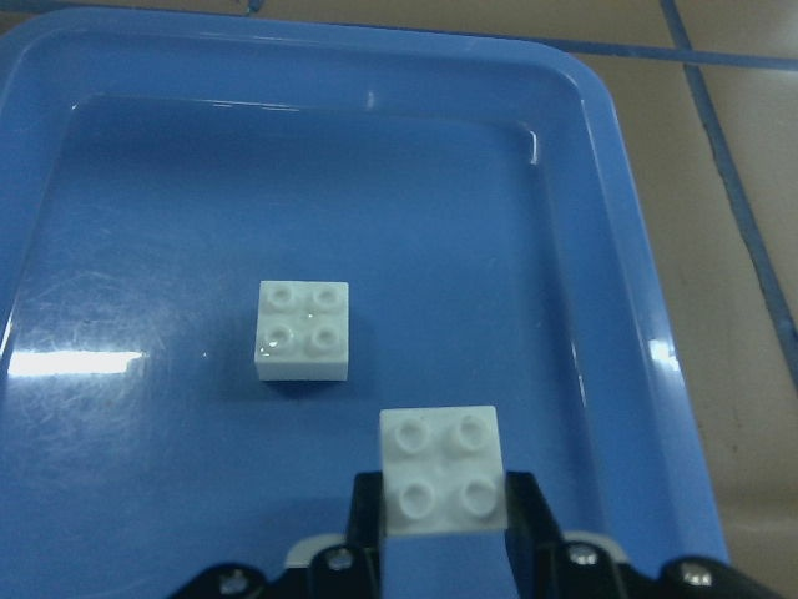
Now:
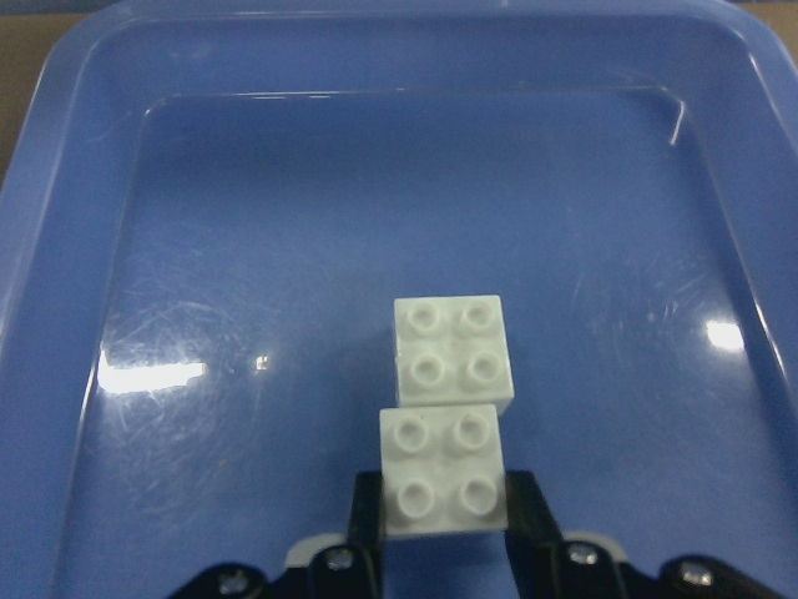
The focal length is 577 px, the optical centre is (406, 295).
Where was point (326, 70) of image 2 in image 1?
[234, 83]
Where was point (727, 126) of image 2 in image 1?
[564, 158]
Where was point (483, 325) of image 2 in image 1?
[330, 304]
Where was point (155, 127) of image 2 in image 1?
[80, 120]
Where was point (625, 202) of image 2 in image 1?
[475, 214]
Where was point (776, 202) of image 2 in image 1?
[587, 222]
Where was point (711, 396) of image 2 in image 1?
[517, 372]
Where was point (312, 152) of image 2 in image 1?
[216, 153]
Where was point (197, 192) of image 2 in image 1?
[111, 179]
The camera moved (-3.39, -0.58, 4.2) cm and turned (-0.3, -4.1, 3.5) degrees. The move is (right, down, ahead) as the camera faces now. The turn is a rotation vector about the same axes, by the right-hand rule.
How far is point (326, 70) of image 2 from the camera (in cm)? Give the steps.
Match in image 1: (234, 83)
Lens distortion: small
With the camera's turn undone = (234, 83) rotated by (0.3, 4.1, -3.5) degrees = (265, 93)
Disparity in x = 265 − 326 = -61 px
Pixels from centre = 265 − 406 = -141 px
Depth = (focal length × move right − pixels from centre × move ahead) ÷ disparity = (577 × (-3.39) − (-141) × 4.2) ÷ (-61) = (-1956.03 − (-592.2)) ÷ (-61) = -1363.83 ÷ (-61) = 22.4 cm
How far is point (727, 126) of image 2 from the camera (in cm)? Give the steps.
Match in image 1: (564, 158)
Lens distortion: small
With the camera's turn undone = (564, 158) rotated by (0.3, 4.1, -3.5) degrees = (601, 141)
Disparity in x = 601 − 727 = -126 px
Pixels from centre = 601 − 406 = 195 px
Depth = (focal length × move right − pixels from centre × move ahead) ÷ disparity = (577 × (-3.39) − 195 × 4.2) ÷ (-126) = (-1956.03 − 819) ÷ (-126) = -2775.03 ÷ (-126) = 22.0 cm
